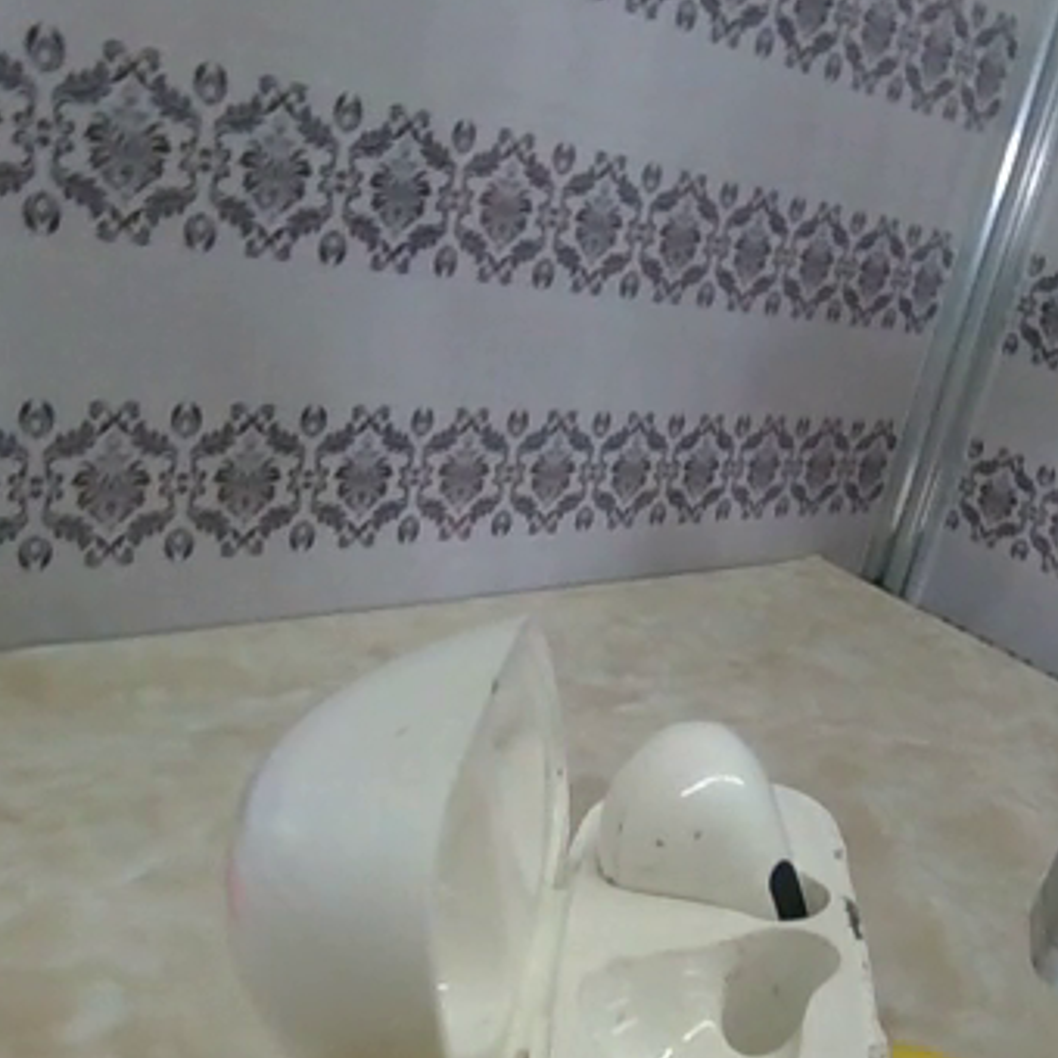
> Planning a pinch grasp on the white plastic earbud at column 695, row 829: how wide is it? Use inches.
0.5 inches.
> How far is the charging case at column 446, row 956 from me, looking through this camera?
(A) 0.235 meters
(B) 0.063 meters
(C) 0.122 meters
B
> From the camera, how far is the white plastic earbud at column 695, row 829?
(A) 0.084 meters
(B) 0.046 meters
A
